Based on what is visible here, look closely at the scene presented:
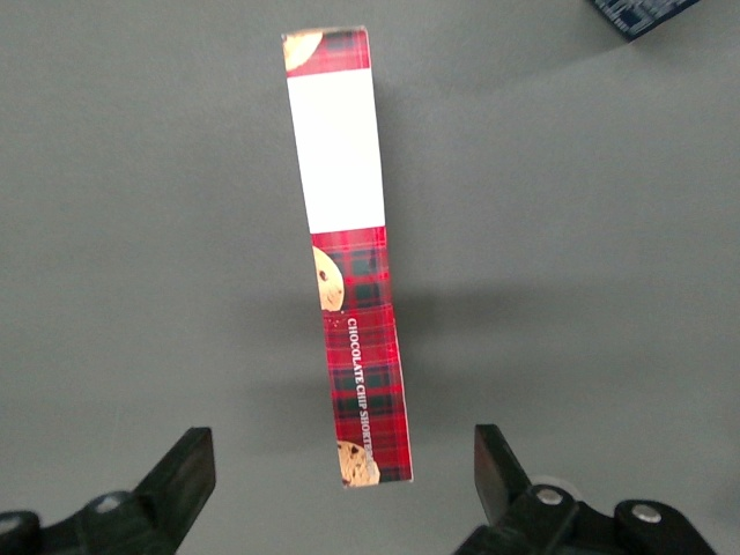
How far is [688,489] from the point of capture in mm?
341

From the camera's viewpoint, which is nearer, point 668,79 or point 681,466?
point 668,79

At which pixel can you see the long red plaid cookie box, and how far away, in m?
[345,249], 0.216 m

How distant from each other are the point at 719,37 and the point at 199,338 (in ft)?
1.298

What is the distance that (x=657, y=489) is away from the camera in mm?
342

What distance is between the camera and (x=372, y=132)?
0.666ft

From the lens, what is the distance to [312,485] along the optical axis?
1.139ft

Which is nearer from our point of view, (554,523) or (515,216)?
(554,523)

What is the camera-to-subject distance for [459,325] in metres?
0.320

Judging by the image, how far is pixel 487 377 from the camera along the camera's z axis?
1.073 feet

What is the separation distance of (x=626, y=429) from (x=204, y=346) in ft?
1.046

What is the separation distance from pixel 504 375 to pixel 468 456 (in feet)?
0.229

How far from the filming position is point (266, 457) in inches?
13.51

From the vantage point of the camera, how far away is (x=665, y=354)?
321 mm

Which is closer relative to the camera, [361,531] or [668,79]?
[668,79]

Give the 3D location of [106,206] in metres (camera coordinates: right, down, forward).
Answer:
(-0.185, -0.054, 0.309)

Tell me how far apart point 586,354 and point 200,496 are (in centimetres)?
27.7

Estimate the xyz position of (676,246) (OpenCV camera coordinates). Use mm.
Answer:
(208, -25, 305)
